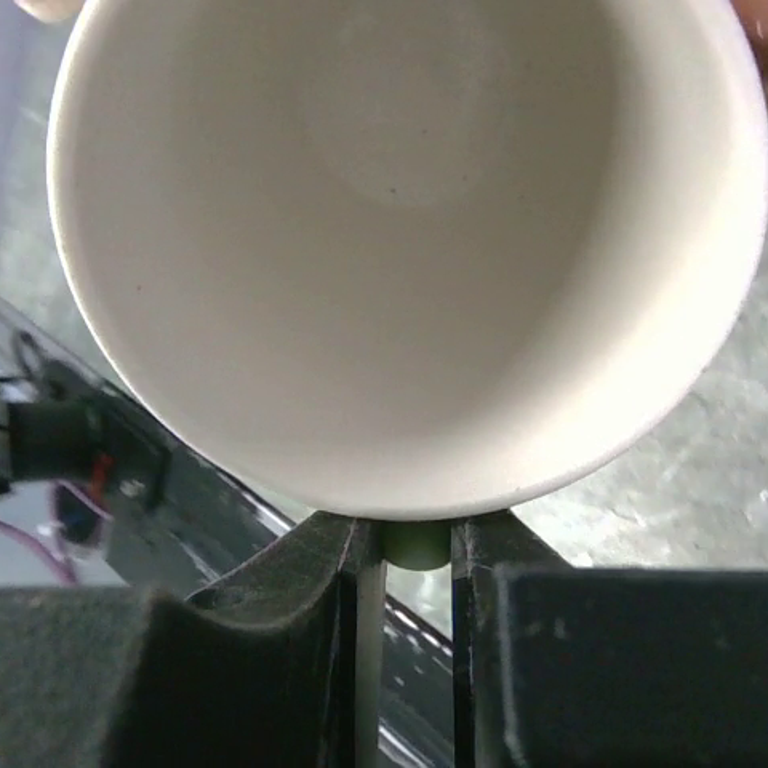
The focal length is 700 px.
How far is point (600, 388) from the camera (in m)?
0.092
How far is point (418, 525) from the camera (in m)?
0.109
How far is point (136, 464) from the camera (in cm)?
51.6
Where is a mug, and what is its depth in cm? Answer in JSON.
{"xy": [407, 204], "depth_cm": 12.1}
